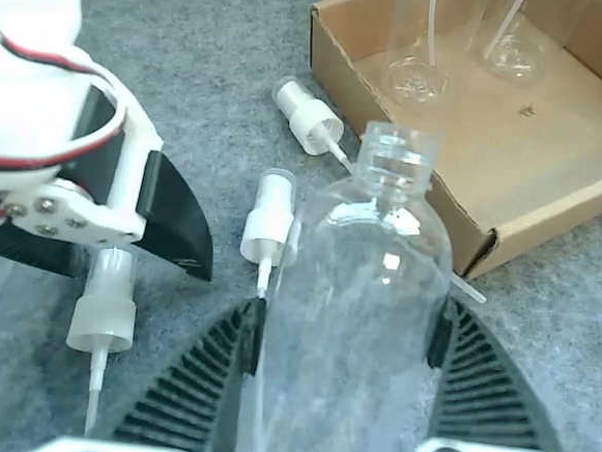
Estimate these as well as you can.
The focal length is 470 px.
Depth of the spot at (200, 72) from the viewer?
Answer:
Around 10.5 in.
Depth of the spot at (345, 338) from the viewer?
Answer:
Around 5.4 in.
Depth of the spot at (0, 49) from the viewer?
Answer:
Around 4.5 in.
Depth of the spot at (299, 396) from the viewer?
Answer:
Around 5.6 in.
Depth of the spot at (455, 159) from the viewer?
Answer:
Around 9.0 in.
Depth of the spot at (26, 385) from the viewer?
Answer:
Around 7.1 in.
